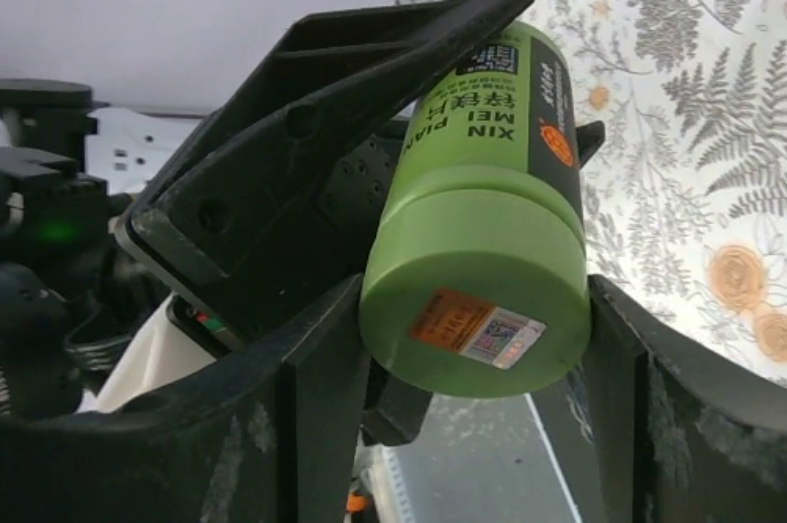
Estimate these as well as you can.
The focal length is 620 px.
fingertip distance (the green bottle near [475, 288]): 3 cm
